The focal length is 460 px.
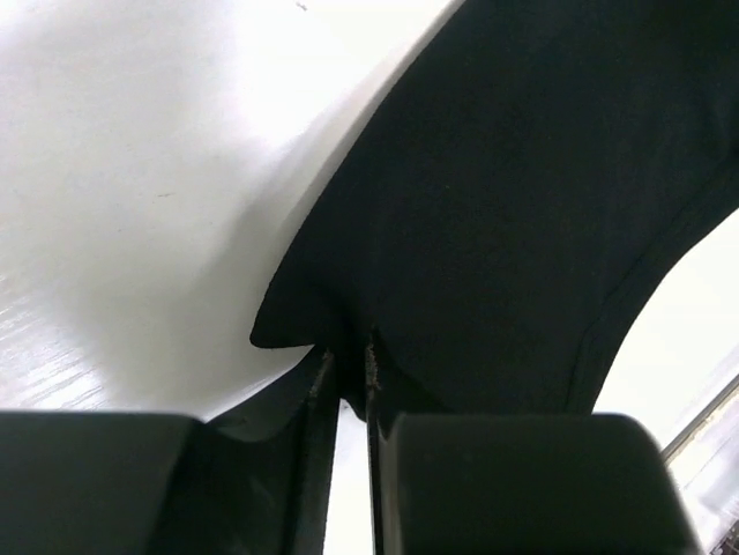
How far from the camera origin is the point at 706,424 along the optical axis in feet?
1.376

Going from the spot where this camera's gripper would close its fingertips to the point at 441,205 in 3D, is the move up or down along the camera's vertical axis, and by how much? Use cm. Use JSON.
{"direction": "up", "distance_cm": 4.1}

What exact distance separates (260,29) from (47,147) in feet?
0.168

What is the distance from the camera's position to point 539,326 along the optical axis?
0.637ft

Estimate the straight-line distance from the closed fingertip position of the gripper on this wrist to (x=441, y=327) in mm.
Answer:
35

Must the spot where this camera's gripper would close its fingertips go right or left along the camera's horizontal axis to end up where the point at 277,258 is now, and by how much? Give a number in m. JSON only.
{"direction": "left", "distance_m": 0.019}

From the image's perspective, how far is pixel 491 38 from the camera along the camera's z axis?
0.133m

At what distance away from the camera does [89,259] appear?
0.101 m

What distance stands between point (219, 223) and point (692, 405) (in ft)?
1.432

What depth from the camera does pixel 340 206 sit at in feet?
0.415

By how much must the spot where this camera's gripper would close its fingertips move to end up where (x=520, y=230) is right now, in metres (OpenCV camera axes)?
(0.062, -0.036, 0.019)

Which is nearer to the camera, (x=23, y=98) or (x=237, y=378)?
(x=23, y=98)

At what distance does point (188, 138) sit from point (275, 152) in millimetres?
21

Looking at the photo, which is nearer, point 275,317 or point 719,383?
point 275,317

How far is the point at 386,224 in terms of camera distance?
136 mm

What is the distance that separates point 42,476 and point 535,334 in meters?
0.188

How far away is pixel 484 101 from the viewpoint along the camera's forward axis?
0.140m

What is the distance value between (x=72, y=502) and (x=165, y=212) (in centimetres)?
8.7

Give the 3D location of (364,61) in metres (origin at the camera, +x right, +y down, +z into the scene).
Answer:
(-0.001, -0.057, 0.118)

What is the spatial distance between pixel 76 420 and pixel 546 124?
0.163 metres

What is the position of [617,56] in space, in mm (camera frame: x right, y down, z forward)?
(90, -82, 164)

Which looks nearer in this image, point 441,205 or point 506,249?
point 441,205

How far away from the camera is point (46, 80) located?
0.086 m

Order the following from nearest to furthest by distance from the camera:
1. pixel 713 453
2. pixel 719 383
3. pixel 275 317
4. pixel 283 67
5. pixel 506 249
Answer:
pixel 283 67
pixel 275 317
pixel 506 249
pixel 719 383
pixel 713 453

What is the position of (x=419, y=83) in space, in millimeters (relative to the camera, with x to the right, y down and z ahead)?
(14, -55, 126)

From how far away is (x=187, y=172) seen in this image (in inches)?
4.14

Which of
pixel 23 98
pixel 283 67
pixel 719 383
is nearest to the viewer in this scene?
pixel 23 98
